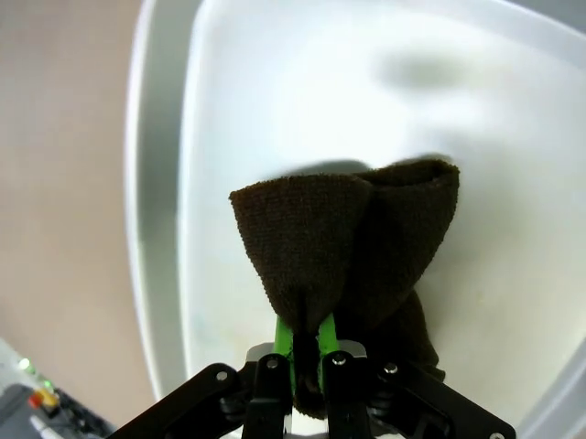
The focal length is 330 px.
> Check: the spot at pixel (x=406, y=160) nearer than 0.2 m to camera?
yep
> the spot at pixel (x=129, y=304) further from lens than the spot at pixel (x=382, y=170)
yep
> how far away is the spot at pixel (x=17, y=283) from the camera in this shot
about 0.286 m
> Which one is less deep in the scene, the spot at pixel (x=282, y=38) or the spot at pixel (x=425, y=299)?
the spot at pixel (x=282, y=38)
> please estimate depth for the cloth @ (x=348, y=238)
about 0.121 m
